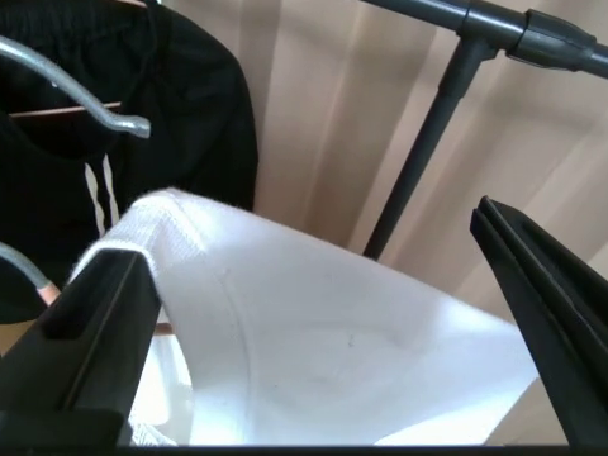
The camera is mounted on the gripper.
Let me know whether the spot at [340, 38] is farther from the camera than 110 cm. Nope.
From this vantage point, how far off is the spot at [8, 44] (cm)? 41.2 cm.
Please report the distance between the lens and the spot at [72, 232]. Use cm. 52.9 cm.
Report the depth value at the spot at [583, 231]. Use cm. 69.8 cm.
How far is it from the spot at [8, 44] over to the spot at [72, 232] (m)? 0.226 m.
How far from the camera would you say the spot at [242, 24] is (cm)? 61.3 cm.
